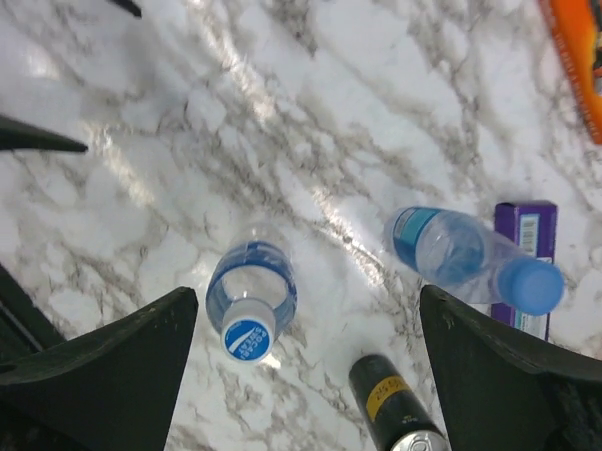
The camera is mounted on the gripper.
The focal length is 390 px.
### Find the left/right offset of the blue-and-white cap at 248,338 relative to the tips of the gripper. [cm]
My estimate is 3.5 cm to the left.

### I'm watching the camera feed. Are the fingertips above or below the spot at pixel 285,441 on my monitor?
In the frame, the fingertips are above the spot at pixel 285,441.

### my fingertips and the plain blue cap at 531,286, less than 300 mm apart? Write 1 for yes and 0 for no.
1

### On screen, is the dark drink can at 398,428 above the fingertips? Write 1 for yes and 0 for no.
0.

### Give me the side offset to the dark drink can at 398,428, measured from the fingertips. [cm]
7.0 cm to the right.

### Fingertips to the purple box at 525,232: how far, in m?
0.344 m in a straight line.

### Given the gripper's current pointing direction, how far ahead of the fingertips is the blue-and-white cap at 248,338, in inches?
Approximately 0.8 in.

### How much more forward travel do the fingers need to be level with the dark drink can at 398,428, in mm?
10 mm along the approach axis.

